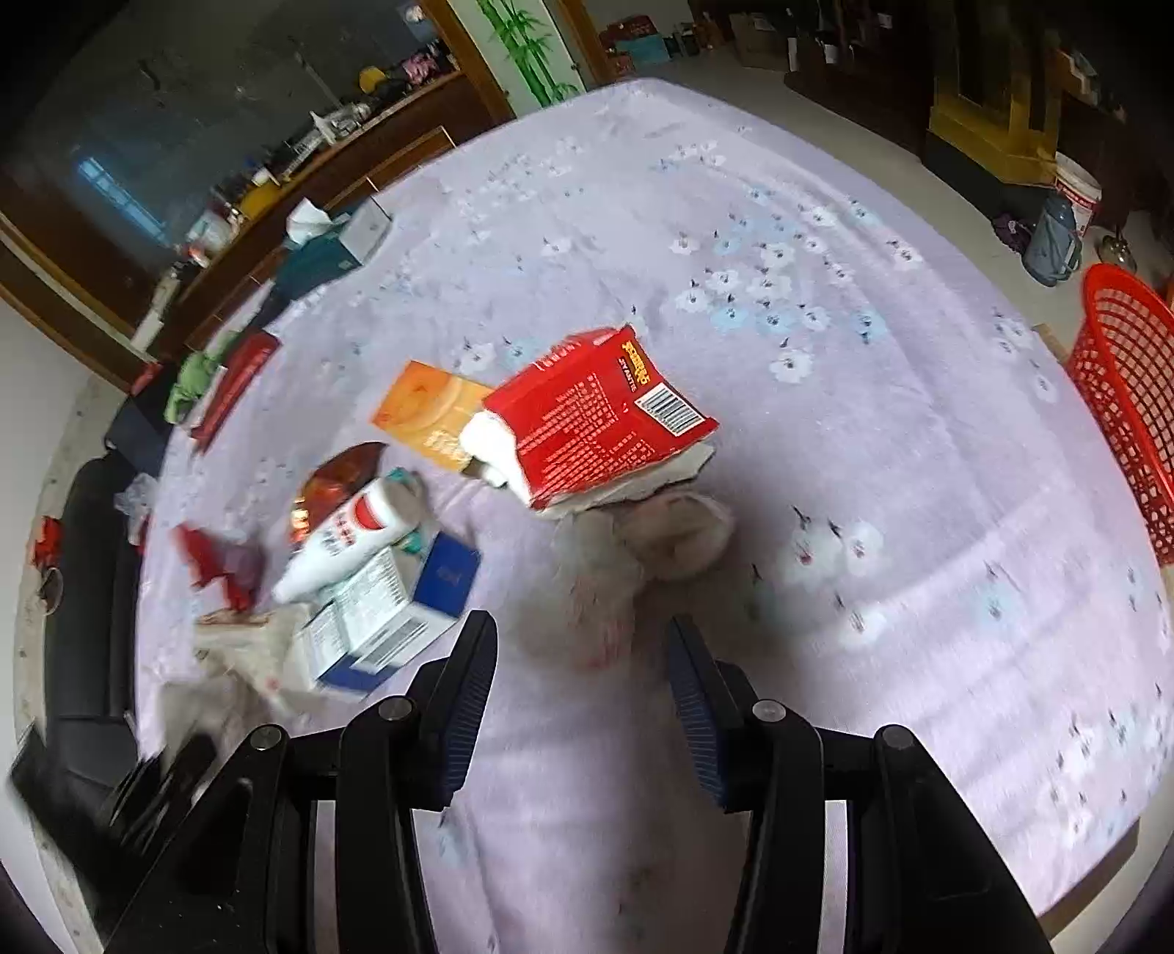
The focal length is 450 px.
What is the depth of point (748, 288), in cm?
21.3
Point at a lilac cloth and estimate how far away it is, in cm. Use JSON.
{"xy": [939, 561], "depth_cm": 13.2}
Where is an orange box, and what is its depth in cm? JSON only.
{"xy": [430, 405], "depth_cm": 22.6}
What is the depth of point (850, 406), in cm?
16.9
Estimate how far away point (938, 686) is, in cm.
11.6
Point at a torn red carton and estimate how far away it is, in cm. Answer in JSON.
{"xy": [585, 428], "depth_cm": 19.7}
